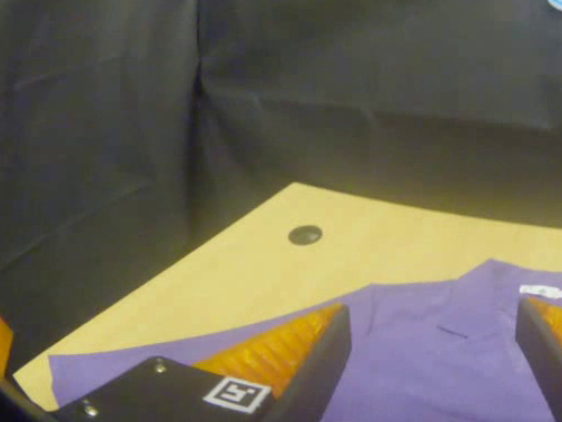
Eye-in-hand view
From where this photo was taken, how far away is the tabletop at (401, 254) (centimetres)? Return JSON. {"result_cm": 46.3}
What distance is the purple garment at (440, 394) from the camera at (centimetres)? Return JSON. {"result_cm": 26.1}
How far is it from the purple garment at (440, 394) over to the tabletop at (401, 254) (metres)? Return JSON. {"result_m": 0.241}
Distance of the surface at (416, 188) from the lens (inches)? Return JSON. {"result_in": 21.7}
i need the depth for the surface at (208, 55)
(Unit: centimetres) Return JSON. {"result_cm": 81.8}
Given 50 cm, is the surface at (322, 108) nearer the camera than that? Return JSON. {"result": false}
